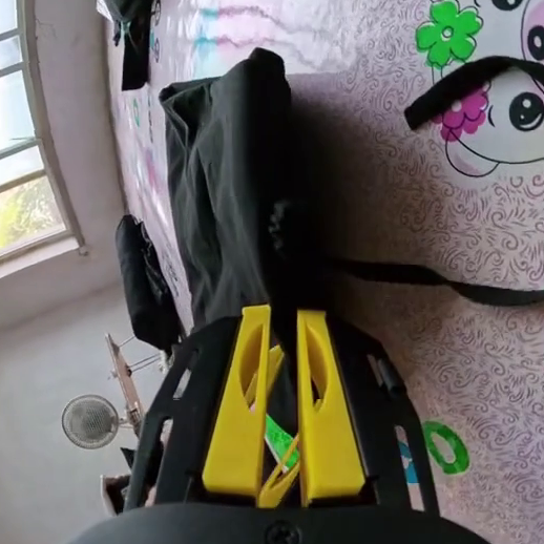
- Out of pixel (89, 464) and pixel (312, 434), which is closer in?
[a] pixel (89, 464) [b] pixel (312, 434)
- b
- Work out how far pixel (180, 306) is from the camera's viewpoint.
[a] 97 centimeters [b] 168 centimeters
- a
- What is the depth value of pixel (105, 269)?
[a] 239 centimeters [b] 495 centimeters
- a
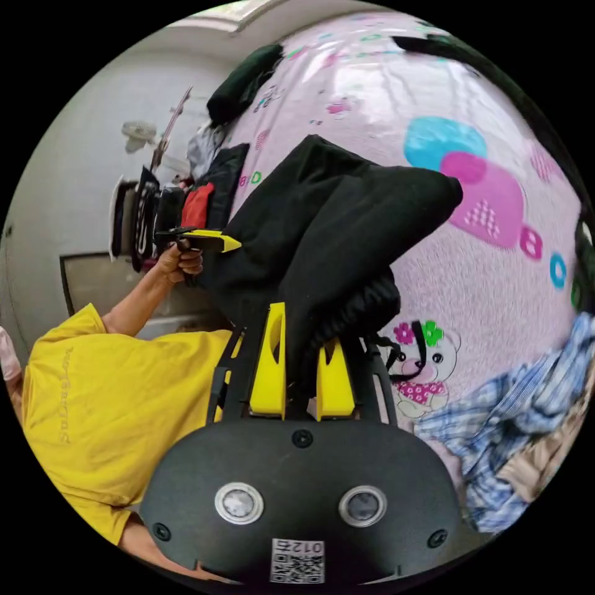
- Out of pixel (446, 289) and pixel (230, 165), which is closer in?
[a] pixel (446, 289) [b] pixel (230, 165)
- a
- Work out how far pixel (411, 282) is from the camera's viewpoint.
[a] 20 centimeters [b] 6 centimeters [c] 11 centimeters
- a
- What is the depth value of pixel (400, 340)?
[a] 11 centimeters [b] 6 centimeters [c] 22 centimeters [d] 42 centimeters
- c
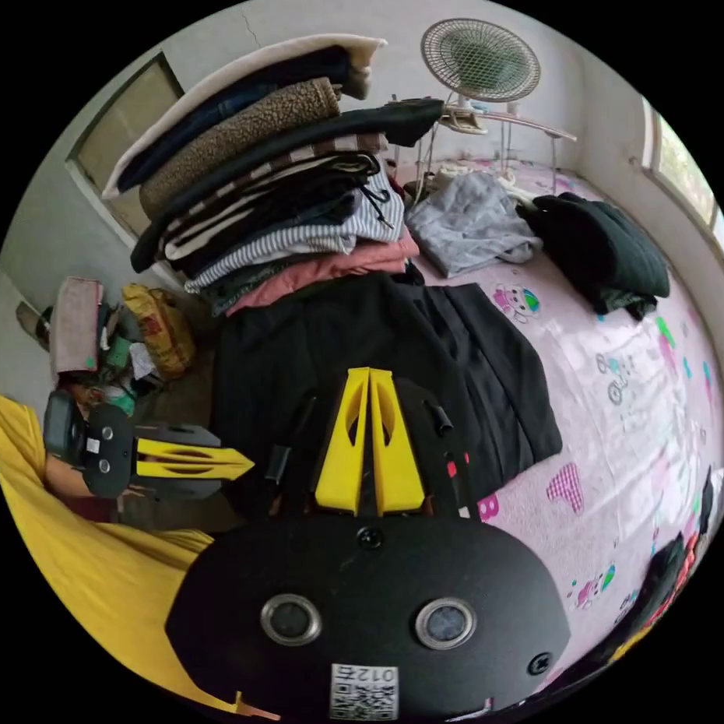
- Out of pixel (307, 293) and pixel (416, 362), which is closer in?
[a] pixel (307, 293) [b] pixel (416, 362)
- b
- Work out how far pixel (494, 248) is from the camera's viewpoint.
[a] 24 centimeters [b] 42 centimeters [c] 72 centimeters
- b
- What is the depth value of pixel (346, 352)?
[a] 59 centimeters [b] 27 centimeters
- b
